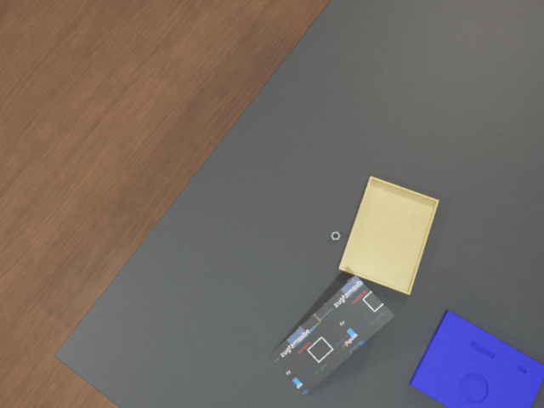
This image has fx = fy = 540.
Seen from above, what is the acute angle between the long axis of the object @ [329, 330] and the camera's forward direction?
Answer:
46°
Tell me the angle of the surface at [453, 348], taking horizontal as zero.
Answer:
0°
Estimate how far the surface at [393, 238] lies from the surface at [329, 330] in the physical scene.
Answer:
18 centimetres
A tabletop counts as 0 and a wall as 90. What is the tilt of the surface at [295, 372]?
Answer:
23°
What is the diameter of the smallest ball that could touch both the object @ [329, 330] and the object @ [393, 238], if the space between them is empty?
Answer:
1 centimetre
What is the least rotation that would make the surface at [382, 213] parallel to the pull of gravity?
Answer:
90°
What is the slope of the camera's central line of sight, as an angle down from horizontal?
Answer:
77°
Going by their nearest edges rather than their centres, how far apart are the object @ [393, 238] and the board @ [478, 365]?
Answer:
6 centimetres
